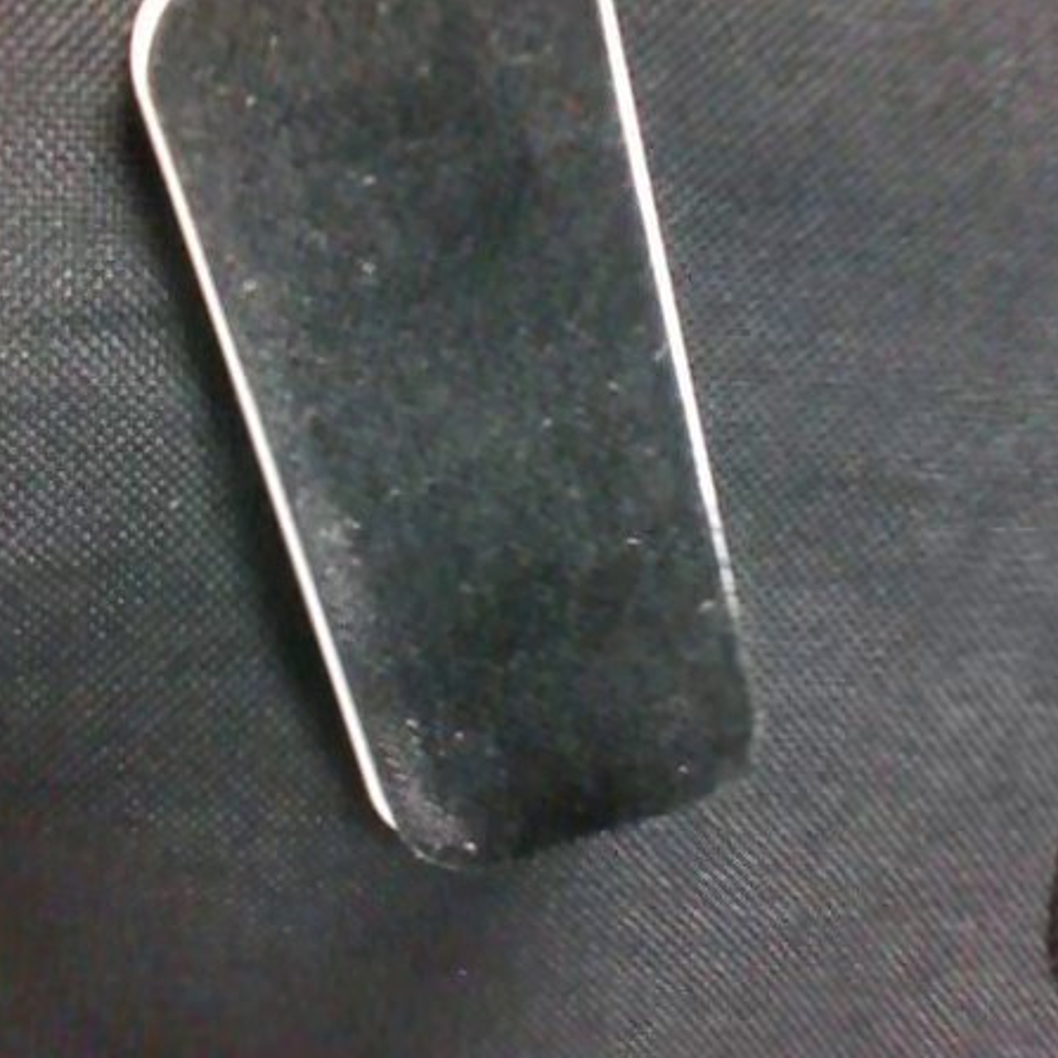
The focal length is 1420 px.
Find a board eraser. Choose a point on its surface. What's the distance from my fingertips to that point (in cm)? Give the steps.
Where the fingertips would meet: at (516, 866), depth ≈ 12.0 cm
Board eraser: at (389, 105), depth ≈ 16.6 cm
Ahead = object depth - fingertip depth = 16.6 - 12.0 = 4.6 cm
Right of the fingertips ≈ -1.3 cm
Down from the fingertips ≈ -7.6 cm
Straight-line distance = sqrt(ahead^2 + right^2 + down^2) = sqrt(4.6^2 + (-1.3)^2 + (-7.6)^2) = 9.0 cm
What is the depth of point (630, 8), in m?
0.19
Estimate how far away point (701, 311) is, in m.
0.21
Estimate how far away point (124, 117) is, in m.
0.19
